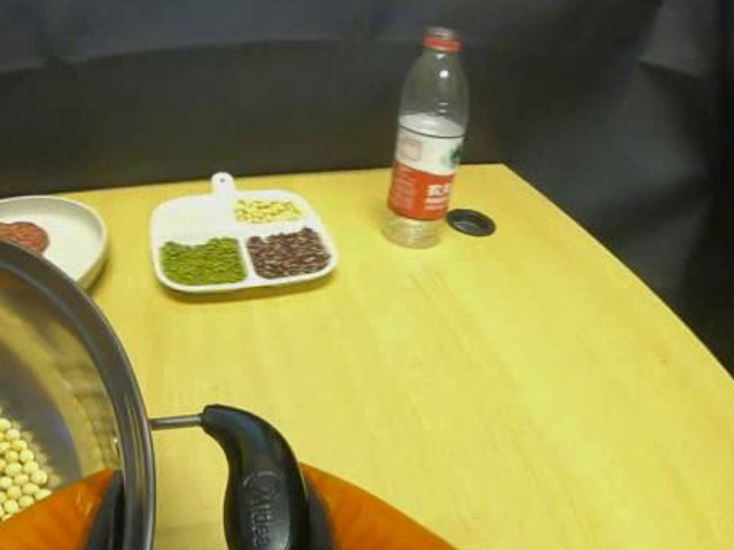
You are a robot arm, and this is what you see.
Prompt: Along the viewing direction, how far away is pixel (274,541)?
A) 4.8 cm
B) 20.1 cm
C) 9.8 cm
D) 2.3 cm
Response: C

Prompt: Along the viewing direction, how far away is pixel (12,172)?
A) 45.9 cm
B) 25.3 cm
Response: A

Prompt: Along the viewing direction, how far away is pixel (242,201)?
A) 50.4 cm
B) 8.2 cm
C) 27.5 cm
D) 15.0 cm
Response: A

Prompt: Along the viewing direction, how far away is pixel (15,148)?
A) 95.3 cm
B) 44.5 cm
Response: B

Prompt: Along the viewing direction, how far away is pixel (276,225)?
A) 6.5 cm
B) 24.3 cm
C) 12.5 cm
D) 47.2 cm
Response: D

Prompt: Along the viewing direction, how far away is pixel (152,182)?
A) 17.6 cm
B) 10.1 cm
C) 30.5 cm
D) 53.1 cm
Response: D

